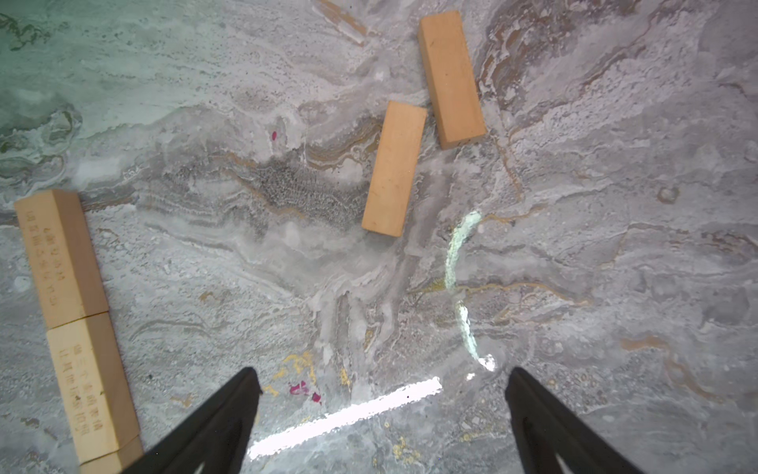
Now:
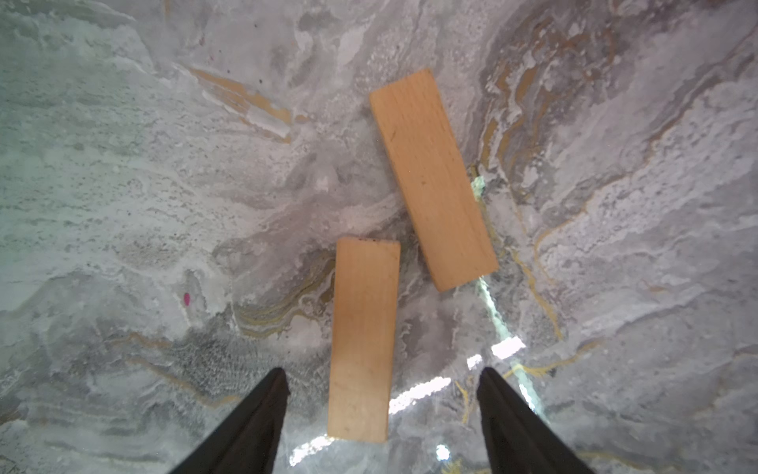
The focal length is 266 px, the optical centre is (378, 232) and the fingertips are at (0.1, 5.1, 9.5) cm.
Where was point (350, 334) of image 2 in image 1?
[387, 160]
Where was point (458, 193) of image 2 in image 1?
[466, 82]
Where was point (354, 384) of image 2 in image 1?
[385, 194]
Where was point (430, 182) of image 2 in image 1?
[450, 74]
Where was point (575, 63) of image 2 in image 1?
[543, 32]
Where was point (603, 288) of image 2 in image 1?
[550, 171]
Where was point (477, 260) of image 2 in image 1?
[473, 127]
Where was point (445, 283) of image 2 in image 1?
[451, 136]
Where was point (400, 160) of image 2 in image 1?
[434, 59]
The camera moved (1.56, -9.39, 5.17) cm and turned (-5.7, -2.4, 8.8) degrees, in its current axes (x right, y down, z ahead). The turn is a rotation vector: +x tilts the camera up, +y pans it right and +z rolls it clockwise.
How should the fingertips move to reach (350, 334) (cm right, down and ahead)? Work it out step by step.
Match in image 1: (387, 160)
Lens distortion: small
Corrected for the turn = (387, 160) rotated by (5.7, 2.4, -8.8) degrees = (385, 129)
Parallax in y = 129 − 334 = -205 px
Pixels from centre = 129 − 232 = -103 px
Depth = (focal length × move down − pixels from centre × move ahead) / parallax = (266 × (-9.39) − (-103) × 5.17) / (-205) = (-2497.74 − (-532.51)) / (-205) = -1965.23 / (-205) = 9.6 cm
Right of the camera ≈ -1.0 cm
Down from the camera ≈ 3.4 cm
From the fingertips = (right, down, depth) − fingertips = (-1.0, 3.4, 9.6) − (0.1, 5.1, 9.5) = (-1.1, -1.7, 0.1) cm
Between the fingers? maybe
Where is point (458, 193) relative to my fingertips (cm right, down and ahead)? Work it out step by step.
Match in image 1: (466, 82)
Lens distortion: small, but non-square pixels can throw off triangulation
Depth by eye ≈ 9.8 cm
Right of the camera ≈ 2.9 cm
Down from the camera ≈ -1.3 cm
From the fingertips = (right, down, depth) − fingertips = (2.9, -1.3, 9.8) − (0.1, 5.1, 9.5) = (2.8, -6.4, 0.3) cm
Between the fingers? no
